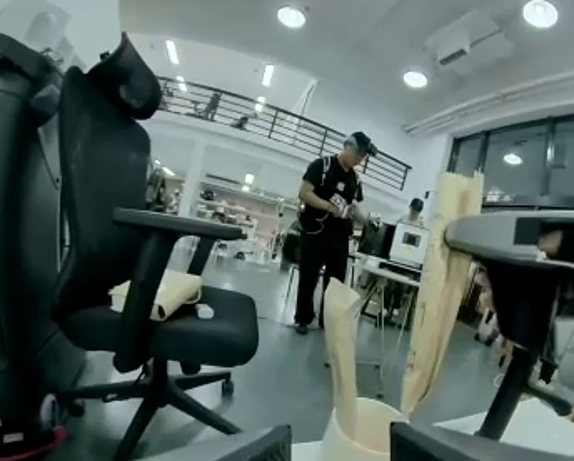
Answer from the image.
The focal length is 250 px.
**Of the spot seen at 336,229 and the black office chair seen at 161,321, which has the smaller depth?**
black office chair

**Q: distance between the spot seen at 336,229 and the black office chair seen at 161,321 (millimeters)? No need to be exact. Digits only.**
1601

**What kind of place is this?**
It looks like a large indoor workspace with a grey floor, ceiling lights and a railed upper level.

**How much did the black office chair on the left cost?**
The photo doesn't show the chair's price, so I can't tell.

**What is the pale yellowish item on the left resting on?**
It is resting on the seat of a black office chair.

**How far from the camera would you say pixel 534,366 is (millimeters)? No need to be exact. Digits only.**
194

